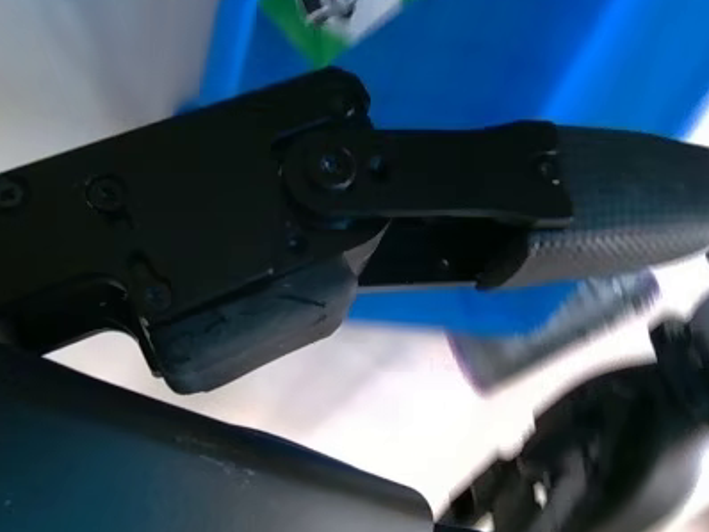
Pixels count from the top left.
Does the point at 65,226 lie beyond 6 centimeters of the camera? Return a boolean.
true
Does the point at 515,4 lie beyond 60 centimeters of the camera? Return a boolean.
false
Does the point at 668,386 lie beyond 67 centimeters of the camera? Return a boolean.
false
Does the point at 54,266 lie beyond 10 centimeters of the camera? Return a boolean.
false
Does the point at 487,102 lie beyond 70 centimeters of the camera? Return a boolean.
false
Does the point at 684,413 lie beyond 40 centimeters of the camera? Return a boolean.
false
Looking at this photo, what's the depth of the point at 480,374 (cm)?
37.2 centimeters
